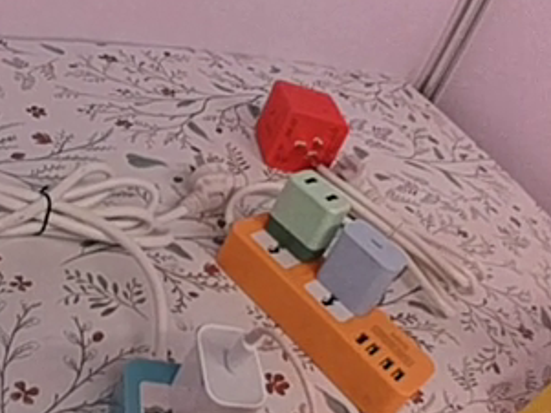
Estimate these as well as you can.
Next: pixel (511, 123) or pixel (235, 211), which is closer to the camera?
Pixel (235, 211).

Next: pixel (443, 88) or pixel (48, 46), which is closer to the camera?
Pixel (48, 46).

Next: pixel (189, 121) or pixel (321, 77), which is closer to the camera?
Pixel (189, 121).

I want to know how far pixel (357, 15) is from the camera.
31.6 inches.

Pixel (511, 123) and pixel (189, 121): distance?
20.5 inches.

